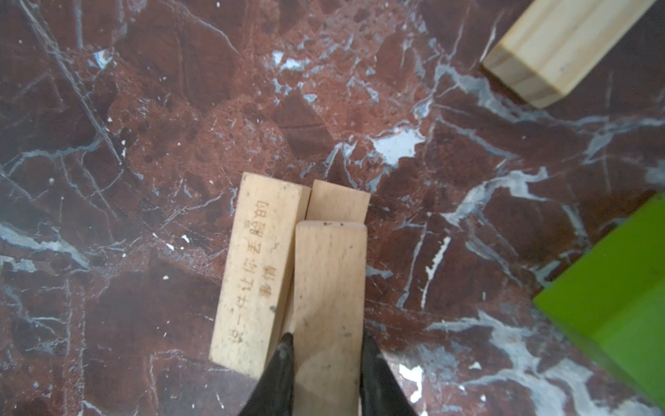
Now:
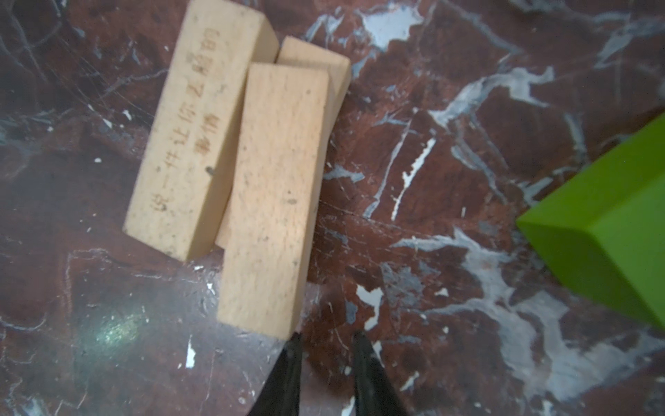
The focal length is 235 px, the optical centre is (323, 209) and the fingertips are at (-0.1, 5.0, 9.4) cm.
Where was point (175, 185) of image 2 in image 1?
[246, 322]
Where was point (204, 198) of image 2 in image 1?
[271, 330]
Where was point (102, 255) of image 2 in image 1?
[178, 355]
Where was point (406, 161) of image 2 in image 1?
[427, 257]
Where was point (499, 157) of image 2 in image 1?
[509, 247]
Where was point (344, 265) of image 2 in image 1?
[385, 349]
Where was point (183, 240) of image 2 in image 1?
[258, 364]
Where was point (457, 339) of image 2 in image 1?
[495, 405]
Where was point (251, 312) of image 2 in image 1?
out of view
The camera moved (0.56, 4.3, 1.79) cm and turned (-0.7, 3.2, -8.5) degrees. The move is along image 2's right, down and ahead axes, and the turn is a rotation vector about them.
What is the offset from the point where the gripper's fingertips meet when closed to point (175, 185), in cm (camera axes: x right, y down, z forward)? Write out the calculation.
Same point in image 1: (246, 322)
Lens distortion: small, but non-square pixels can throw off triangulation
Estimated depth: about 7.5 cm
Right of the camera = (x - centre x) * depth / focal length = (175 - 323) * 7.5 / 235 = -4.7 cm
Down from the camera = (y - centre y) * depth / focal length = (185 - 209) * 7.5 / 235 = -0.8 cm
From the fingertips = (right, down, depth) - fingertips = (-4.7, -0.8, 7.5) - (-0.1, 5.0, 9.4) = (-4.6, -5.8, -1.9) cm
Is that point where the fingertips would close? no
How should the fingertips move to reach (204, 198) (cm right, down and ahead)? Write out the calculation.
Same point in image 1: (271, 330)
Lens distortion: small, but non-square pixels can throw off triangulation
Estimated depth: about 7.4 cm
Right of the camera = (x - centre x) * depth / focal length = (204 - 323) * 7.4 / 235 = -3.7 cm
Down from the camera = (y - centre y) * depth / focal length = (198 - 209) * 7.4 / 235 = -0.3 cm
From the fingertips = (right, down, depth) - fingertips = (-3.7, -0.3, 7.4) - (-0.1, 5.0, 9.4) = (-3.6, -5.3, -2.0) cm
Is that point where the fingertips would close? no
